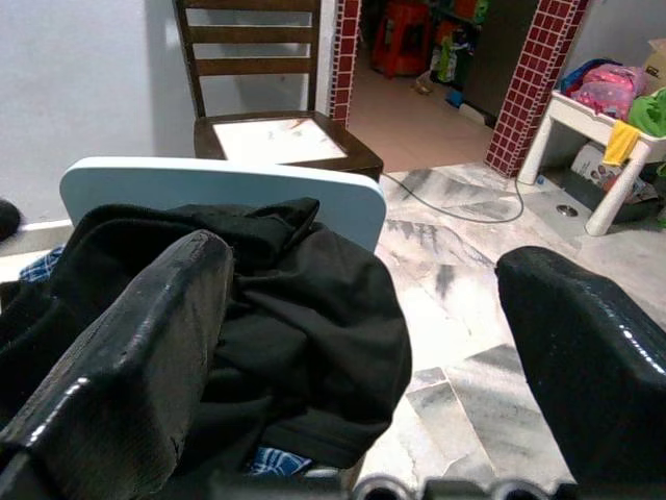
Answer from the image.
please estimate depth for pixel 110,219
0.315 meters
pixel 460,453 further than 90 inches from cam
no
